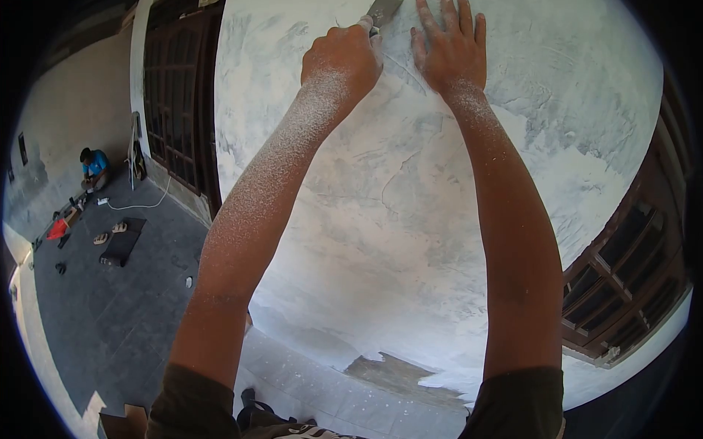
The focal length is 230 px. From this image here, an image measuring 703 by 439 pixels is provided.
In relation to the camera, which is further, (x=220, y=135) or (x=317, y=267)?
(x=317, y=267)

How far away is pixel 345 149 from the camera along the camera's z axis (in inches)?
15.54

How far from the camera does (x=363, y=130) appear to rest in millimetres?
359

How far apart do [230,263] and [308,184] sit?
0.306 metres

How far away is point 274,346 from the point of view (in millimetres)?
1316

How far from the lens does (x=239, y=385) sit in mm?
1042

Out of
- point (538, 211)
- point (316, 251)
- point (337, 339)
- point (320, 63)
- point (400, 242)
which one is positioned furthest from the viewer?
point (337, 339)

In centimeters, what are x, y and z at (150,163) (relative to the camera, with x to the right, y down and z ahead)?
(-264.8, -76.0, 204.3)

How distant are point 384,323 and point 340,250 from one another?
0.326 meters

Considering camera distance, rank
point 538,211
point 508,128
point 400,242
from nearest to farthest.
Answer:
point 538,211 → point 508,128 → point 400,242

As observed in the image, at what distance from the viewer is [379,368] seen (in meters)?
0.964

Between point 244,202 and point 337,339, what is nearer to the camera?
point 244,202

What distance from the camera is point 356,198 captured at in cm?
44.5

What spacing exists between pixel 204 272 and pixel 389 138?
0.325 m

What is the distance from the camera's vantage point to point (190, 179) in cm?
154.0

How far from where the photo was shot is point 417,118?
314 mm

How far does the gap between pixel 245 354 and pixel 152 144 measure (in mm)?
2379

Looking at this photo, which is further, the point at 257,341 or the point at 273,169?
the point at 257,341

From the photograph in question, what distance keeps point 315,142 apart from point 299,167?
2.6 centimetres

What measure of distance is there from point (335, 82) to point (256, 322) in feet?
5.019

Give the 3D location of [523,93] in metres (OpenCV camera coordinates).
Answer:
(0.247, -0.184, 0.218)

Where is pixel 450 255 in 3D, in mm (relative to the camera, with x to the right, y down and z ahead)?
(202, 72, 428)

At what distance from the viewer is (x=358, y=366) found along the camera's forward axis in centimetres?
105.5
